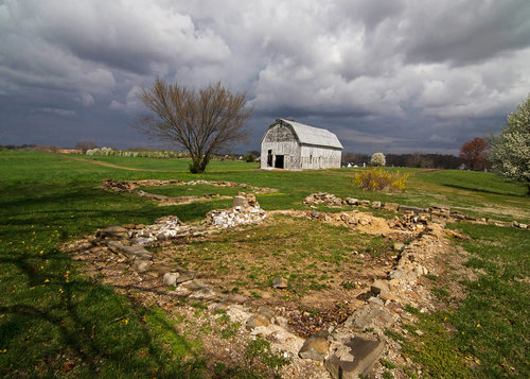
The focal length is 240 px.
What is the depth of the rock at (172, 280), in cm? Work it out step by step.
Edges: (162, 277), (179, 277)
Real span ~ 31.9 cm
Span in pixels = 179 - 162 = 17 px
Depth = focal length * real span / span in pixels = 240 * 31.9 / 17 = 450.4 cm
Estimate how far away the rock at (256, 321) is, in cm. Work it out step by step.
Edges: (245, 324), (269, 320)
Real span ~ 35.5 cm
Span in pixels = sqrt((269 - 245)**2 + (324 - 320)**2) = 24 px
Depth = focal length * real span / span in pixels = 240 * 35.5 / 24 = 355.0 cm
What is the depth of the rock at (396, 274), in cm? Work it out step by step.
Edges: (387, 275), (403, 274)
Real span ~ 33.4 cm
Span in pixels = sqrt((403 - 387)**2 + (275 - 274)**2) = 16 px
Depth = focal length * real span / span in pixels = 240 * 33.4 / 16 = 501.0 cm
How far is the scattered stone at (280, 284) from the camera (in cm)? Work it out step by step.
Edges: (272, 283), (288, 283)
Real span ~ 32.1 cm
Span in pixels = 288 - 272 = 16 px
Depth = focal length * real span / span in pixels = 240 * 32.1 / 16 = 481.5 cm
